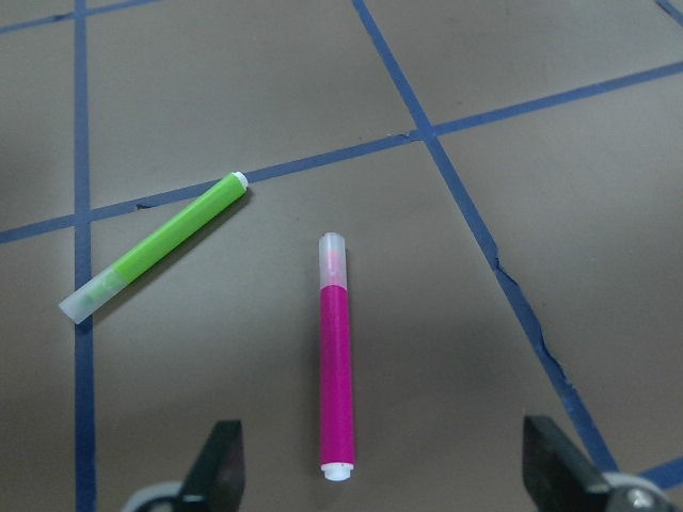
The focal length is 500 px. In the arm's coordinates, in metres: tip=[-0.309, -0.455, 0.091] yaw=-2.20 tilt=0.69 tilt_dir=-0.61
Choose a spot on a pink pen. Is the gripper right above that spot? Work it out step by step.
Pink pen: at (337, 452)
Spot straight below the gripper: (375, 480)
Error right in the picture ≈ -0.017 m
Error up in the picture ≈ 0.010 m
Picture right, in the arm's axes = (cos(yaw), sin(yaw)) = (cos(-2.20), sin(-2.20)) = (-0.589, -0.808)
Picture up, in the arm's axes = (-sin(yaw), cos(yaw)) = (0.808, -0.589)
Move = error right × picture right + error up × picture up = -0.017 × (-0.589, -0.808) + 0.010 × (0.808, -0.589) = (0.018, 0.008) m
Goal = tip + move = (-0.309, -0.455) + (0.018, 0.008) = (-0.291, -0.447) m
Distance to move = √(0.018² + 0.008²) = 0.01970 m
Lined up (within 0.02 m)? 0.01970 < 0.02, so yes
